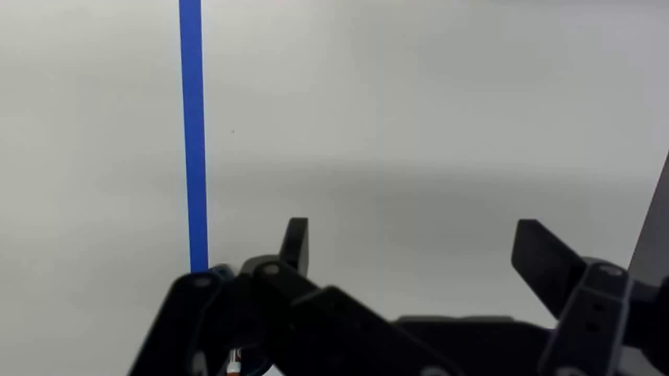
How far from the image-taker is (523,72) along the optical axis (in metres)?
0.452

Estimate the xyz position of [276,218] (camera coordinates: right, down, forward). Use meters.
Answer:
(-0.080, 0.037, 0.505)

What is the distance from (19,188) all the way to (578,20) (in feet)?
2.293

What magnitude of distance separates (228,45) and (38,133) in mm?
254

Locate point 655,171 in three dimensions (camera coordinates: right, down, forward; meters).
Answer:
(0.414, -0.024, 0.501)

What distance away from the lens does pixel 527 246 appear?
149mm

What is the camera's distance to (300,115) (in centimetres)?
46.0

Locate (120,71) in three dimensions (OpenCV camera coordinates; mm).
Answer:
(-247, -135, 438)

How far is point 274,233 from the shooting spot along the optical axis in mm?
510

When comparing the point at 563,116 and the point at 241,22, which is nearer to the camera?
the point at 241,22

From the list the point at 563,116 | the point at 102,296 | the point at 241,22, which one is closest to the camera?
the point at 241,22

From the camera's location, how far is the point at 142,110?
0.453 m

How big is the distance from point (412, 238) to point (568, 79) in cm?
27.1

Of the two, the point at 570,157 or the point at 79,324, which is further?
the point at 79,324

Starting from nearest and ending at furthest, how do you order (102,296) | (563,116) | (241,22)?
1. (241,22)
2. (563,116)
3. (102,296)

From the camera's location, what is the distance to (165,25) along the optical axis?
0.422m

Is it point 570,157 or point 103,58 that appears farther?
point 570,157

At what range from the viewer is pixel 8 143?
18.11 inches

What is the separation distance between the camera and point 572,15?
43.5cm

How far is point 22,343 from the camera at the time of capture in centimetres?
55.3

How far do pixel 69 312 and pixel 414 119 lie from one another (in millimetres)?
541

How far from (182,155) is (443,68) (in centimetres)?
33.2

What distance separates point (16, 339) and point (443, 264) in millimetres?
618
